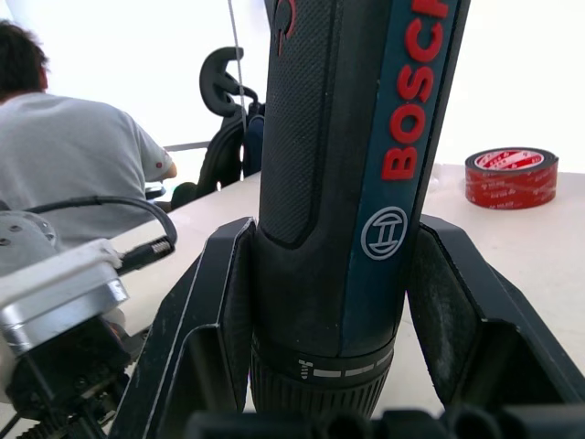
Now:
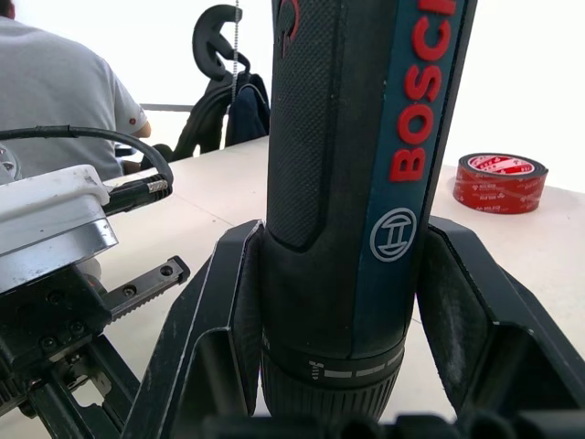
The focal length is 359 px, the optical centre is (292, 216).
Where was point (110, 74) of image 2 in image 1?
[133, 126]
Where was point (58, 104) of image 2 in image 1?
[90, 162]
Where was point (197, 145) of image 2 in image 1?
[217, 181]
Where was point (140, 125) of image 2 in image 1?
[166, 168]
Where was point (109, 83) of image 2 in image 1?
[133, 135]
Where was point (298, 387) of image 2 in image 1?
moved
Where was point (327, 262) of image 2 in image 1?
moved
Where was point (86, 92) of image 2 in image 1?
[113, 147]
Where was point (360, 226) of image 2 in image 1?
moved
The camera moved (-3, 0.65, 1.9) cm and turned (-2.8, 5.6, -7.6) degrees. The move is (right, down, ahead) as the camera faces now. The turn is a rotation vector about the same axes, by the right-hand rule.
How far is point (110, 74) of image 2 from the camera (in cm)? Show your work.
Same point in image 1: (133, 126)
Lens distortion: small
Corrected for the turn = (133, 126) rotated by (2.8, -5.6, 7.6) degrees = (102, 78)
Parallax in x = 102 - 110 = -8 px, too small to triangulate
Estimated depth ≈ 86.5 cm
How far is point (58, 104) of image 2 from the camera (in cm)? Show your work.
Same point in image 1: (90, 162)
Lens distortion: small
Corrected for the turn = (90, 162) rotated by (2.8, -5.6, 7.6) degrees = (50, 109)
Parallax in x = 50 - 58 = -8 px, too small to triangulate
Estimated depth ≈ 80.3 cm
